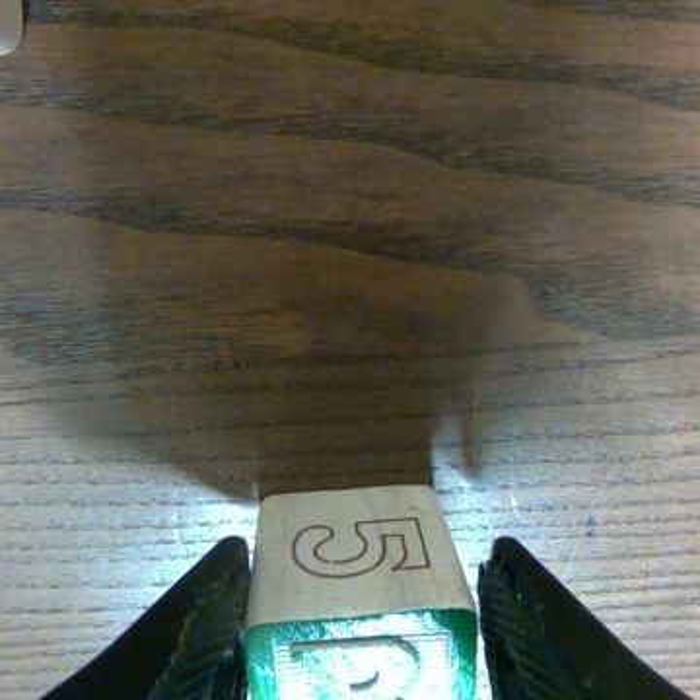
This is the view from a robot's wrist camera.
Work out how far the small green-lettered wooden cube at (360, 615) is from the camera's viewpoint. [cm]
=> Around 7.9 cm.
